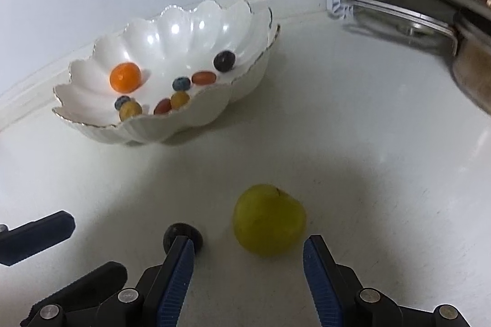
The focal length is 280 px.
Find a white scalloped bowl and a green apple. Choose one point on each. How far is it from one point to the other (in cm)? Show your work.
White scalloped bowl: at (199, 121), depth: about 24.8 cm
Green apple: at (270, 219), depth: about 16.7 cm
Offset in the image plane: about 9.3 cm
Depth offset = 24.8 - 16.7 = 8.1 cm
Straight-line distance = sqrt(offset in the image plane^2 + depth offset^2) = sqrt(9.3^2 + 8.1^2) = 12.3 cm
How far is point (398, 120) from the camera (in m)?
0.260
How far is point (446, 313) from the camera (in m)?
0.060
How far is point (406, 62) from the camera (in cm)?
32.8
